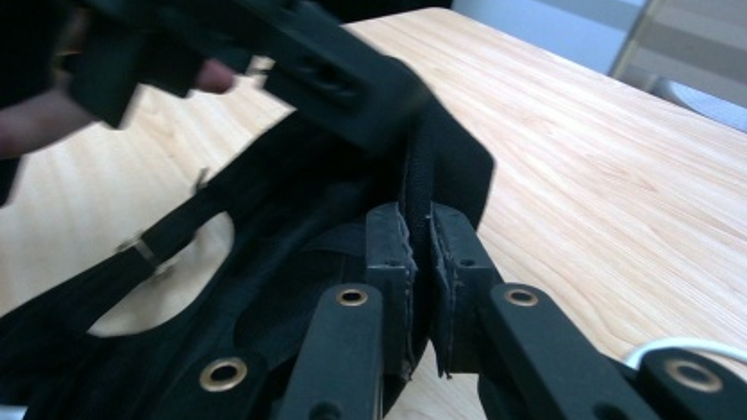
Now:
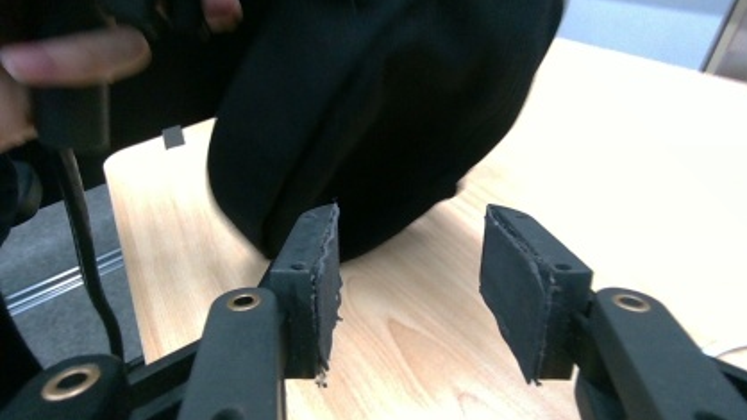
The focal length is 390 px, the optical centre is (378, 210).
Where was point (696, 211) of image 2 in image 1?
[622, 215]
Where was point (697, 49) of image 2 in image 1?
[604, 56]
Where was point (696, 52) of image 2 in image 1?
[602, 59]
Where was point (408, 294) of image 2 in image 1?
hidden
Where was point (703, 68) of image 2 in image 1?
[609, 74]
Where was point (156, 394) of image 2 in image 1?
on the gripper
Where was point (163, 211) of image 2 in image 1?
[40, 183]
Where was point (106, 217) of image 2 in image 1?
out of view
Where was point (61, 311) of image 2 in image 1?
out of view
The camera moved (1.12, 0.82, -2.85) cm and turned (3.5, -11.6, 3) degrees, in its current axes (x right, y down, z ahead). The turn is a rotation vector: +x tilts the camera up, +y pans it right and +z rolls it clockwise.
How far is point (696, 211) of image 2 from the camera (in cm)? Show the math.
Match in image 1: (622, 215)
Lens distortion: small
Corrected for the turn = (622, 215) rotated by (-3.5, 11.6, -3) degrees = (751, 225)
Parallax in x = 751 - 696 = 55 px
Pixels from centre = 751 - 378 = 373 px
Depth = (focal length · move right - pixels from centre · move ahead) / parallax = (390 · 1.12 - 373 · (-2.85)) / 55 = (436.8 - (-1063.05)) / 55 = 1499.85 / 55 = 27.3 cm
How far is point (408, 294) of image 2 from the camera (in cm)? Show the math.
Match in image 1: hidden, so can't triangulate
Depth by eye ≈ 24.4 cm
